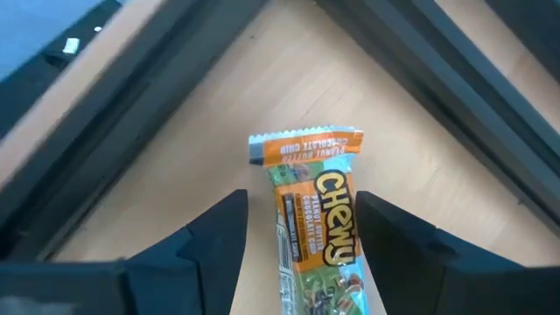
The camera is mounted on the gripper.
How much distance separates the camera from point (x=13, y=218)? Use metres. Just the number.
0.08
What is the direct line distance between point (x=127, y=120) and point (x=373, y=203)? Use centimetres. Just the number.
8
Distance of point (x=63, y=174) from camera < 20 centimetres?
Yes
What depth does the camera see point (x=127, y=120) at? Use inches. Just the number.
3
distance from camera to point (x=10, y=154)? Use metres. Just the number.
0.08
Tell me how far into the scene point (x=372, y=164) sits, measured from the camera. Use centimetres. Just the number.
11
